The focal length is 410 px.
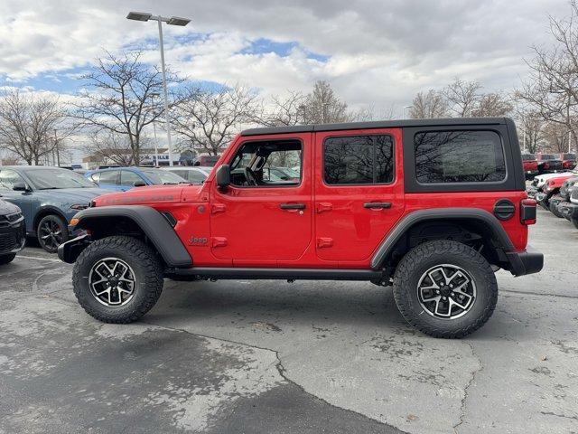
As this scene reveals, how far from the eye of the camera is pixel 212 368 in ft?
10.4

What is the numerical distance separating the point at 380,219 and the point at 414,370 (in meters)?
1.25

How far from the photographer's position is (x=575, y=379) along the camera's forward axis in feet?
9.53

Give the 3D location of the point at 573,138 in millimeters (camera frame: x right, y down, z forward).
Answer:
(10544, -2891, 15141)

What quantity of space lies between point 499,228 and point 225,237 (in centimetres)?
240

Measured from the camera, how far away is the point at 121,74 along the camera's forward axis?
696 inches

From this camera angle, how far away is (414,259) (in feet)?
11.7

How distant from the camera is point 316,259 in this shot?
376 centimetres

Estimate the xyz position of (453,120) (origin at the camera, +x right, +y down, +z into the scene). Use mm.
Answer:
(1441, -841, 3576)

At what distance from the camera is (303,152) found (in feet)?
12.4

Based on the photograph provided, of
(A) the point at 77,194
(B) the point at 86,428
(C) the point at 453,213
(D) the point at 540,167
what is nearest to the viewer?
(B) the point at 86,428

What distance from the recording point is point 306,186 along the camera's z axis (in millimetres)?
3732

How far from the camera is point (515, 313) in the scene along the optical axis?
13.7ft

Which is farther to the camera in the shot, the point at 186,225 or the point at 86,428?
the point at 186,225

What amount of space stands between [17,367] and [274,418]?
2.17 m

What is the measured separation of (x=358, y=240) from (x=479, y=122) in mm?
1448

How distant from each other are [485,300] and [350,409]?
160 centimetres

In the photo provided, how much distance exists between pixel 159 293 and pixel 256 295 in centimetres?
127

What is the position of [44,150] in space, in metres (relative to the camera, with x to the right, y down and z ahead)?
(-17.74, -4.82, 29.70)

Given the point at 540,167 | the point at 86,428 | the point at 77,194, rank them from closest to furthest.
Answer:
the point at 86,428
the point at 77,194
the point at 540,167

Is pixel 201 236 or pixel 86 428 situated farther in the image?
pixel 201 236

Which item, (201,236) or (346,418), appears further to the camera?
(201,236)

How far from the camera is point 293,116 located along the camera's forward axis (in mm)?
23031
